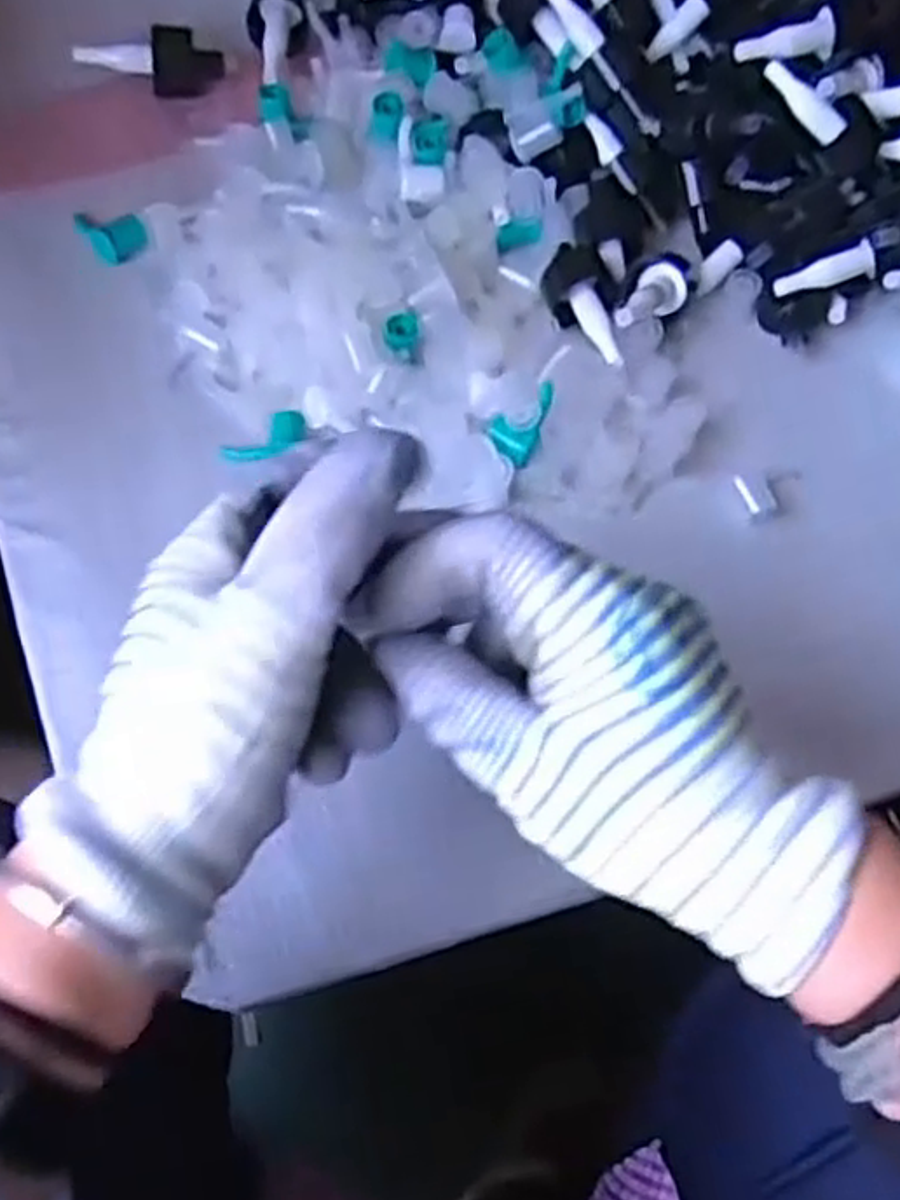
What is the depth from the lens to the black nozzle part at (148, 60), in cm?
53.2
